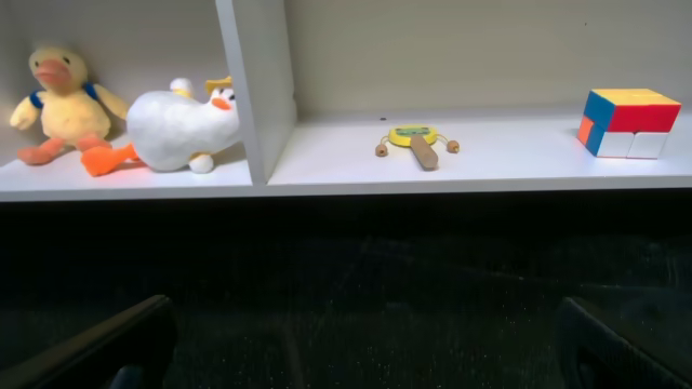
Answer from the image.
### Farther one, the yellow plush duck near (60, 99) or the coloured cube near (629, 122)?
The yellow plush duck

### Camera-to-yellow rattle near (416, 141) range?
~35.4 centimeters

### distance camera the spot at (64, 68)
~38.2 centimeters

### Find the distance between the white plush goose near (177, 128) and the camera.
~31.6 centimeters

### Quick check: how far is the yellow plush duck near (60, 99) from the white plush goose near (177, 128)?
~18.6 centimeters

